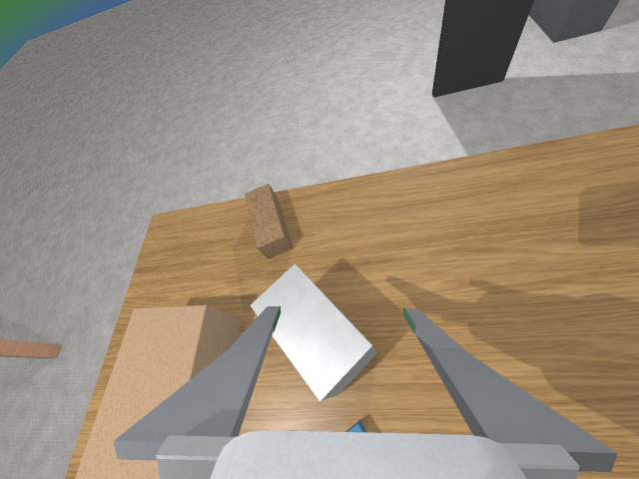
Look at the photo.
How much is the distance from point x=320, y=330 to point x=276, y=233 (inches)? Around 5.5 inches
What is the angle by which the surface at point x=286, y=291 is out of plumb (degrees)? Around 90 deg
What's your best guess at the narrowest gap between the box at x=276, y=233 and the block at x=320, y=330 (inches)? Around 2.4 inches
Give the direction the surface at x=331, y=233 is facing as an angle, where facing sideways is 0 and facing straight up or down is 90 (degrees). Around 90 deg
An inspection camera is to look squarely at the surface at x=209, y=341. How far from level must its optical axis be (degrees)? Around 0 deg
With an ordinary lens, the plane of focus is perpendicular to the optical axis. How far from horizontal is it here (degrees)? Around 31 deg
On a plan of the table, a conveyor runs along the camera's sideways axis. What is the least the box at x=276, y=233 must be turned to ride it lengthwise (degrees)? Around 72 deg
